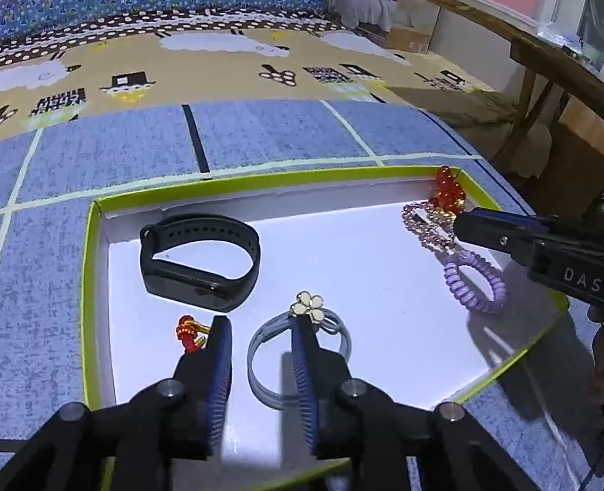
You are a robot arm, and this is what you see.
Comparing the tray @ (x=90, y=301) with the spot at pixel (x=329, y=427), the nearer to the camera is the spot at pixel (x=329, y=427).
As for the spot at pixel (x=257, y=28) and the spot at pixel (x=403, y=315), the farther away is the spot at pixel (x=257, y=28).
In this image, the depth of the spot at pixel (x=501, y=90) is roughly 1.006 m.
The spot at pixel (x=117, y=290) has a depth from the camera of 0.151 m.
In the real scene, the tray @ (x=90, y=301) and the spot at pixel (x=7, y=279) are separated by 0.083 m, point to point.
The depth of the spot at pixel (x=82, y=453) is 0.049 m.
